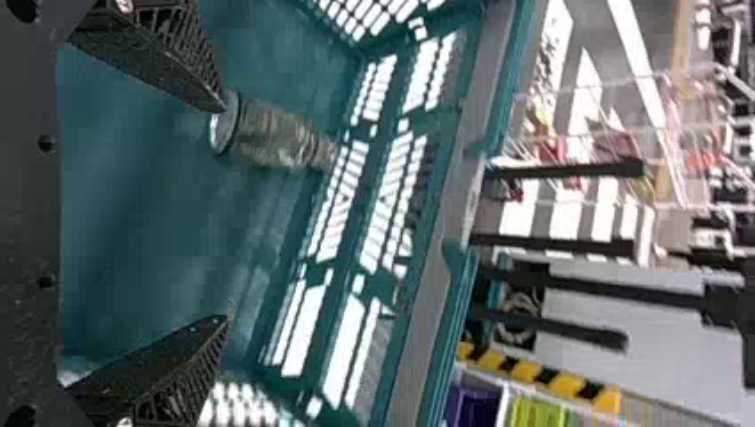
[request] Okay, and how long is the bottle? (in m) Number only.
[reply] 0.146
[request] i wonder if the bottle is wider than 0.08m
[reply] no
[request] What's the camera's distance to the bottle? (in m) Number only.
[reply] 0.402
